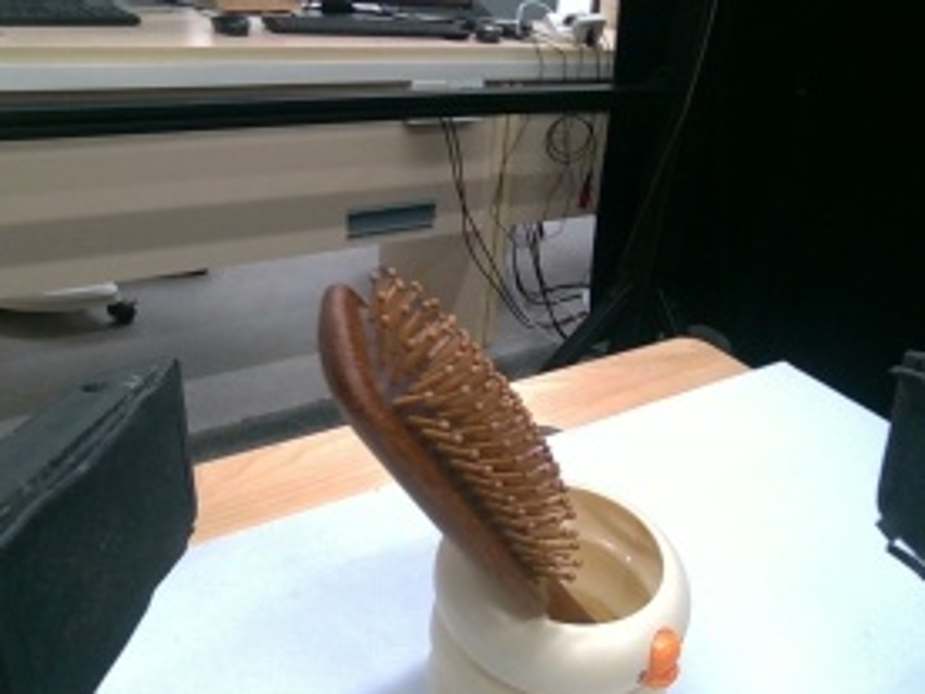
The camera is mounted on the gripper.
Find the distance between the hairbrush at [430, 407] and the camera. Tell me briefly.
I'd estimate 207 mm.
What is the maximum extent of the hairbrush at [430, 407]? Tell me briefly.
That's around 125 mm.
